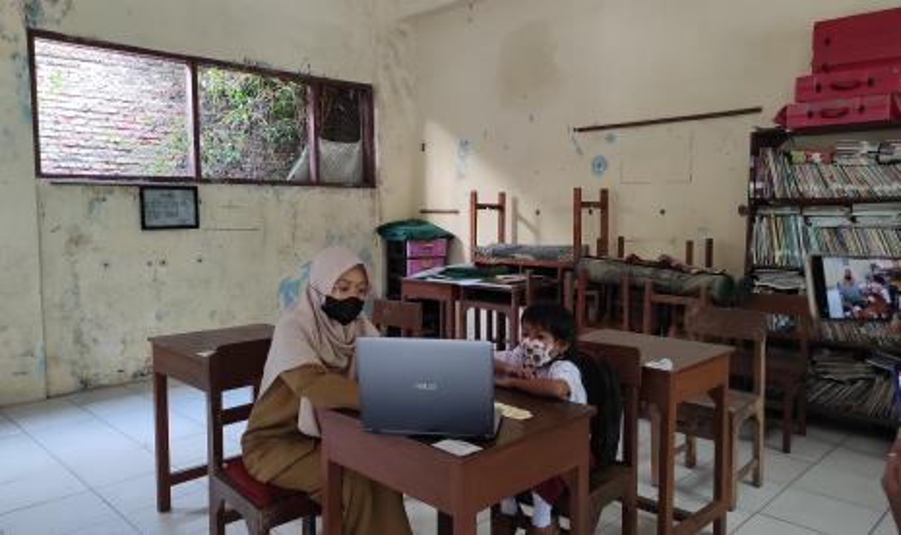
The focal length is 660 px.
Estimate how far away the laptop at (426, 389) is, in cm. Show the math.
Opposite edges: (358, 388), (494, 388)
Actual span: about 29.3 cm
Span in pixels = 494 - 358 = 136 px
Distance from the camera = focal length * actual span / span in pixels = 660 * 29.3 / 136 = 142.2 cm
